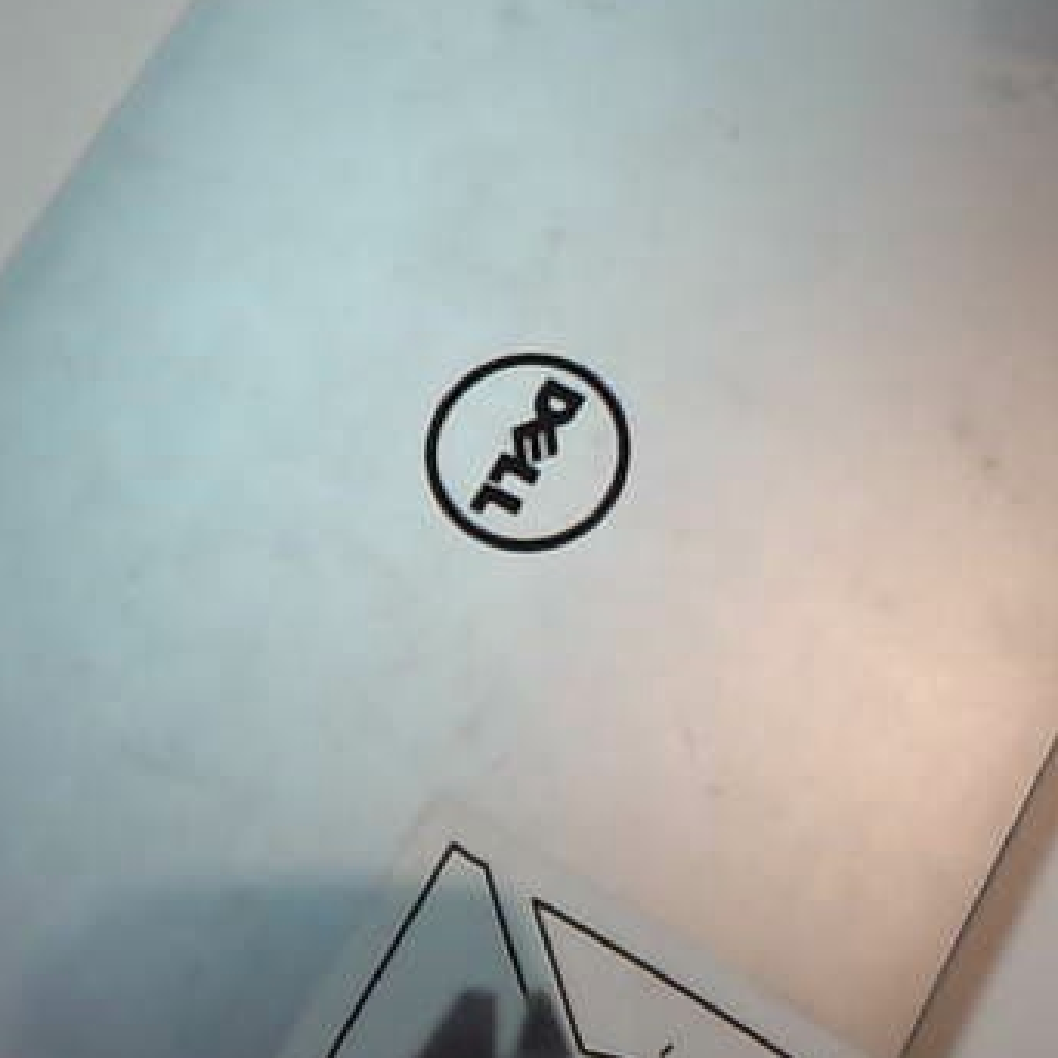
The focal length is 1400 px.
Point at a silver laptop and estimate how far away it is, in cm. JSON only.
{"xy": [530, 502], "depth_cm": 27.1}
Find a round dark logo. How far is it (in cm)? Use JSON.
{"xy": [530, 434], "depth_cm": 27.4}
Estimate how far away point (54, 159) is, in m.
0.315
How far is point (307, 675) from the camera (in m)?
0.265
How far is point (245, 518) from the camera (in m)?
0.272
